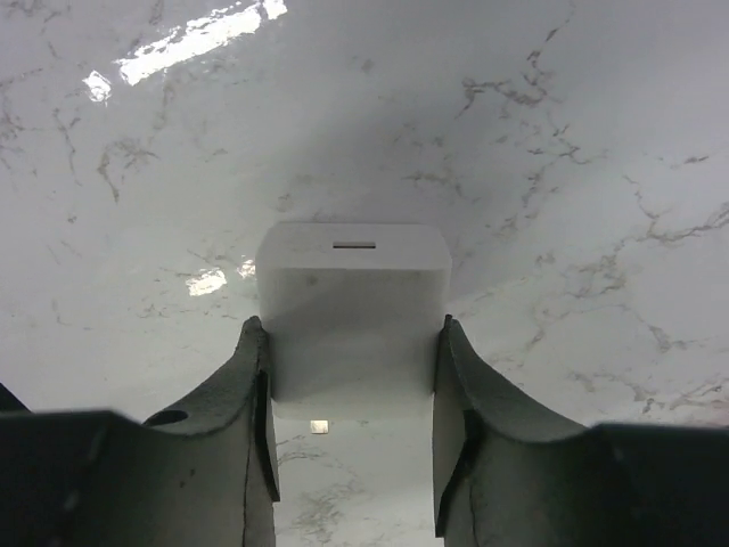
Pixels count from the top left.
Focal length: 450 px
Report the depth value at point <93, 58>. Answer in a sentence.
The camera is 11.8 centimetres from point <93, 58>.
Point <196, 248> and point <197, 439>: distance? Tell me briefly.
roughly 11.6 centimetres
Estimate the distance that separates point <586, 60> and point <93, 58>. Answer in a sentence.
They're about 13.6 centimetres apart.
